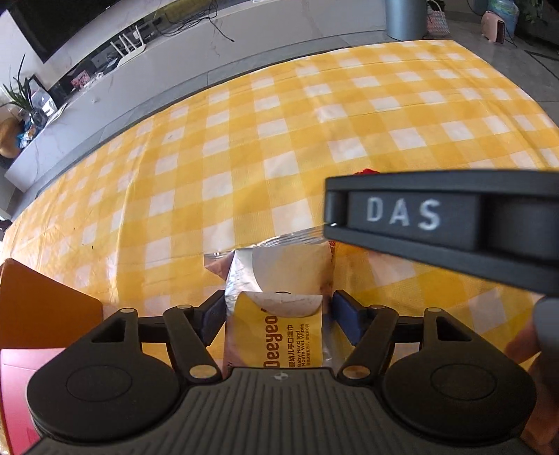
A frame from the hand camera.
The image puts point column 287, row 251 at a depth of 5 in.
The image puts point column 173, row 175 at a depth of 10 in.
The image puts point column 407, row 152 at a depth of 8 in.
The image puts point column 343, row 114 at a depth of 9 in.
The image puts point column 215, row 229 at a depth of 8 in.
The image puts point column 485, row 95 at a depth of 8 in.
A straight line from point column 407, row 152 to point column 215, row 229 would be 7 in long.
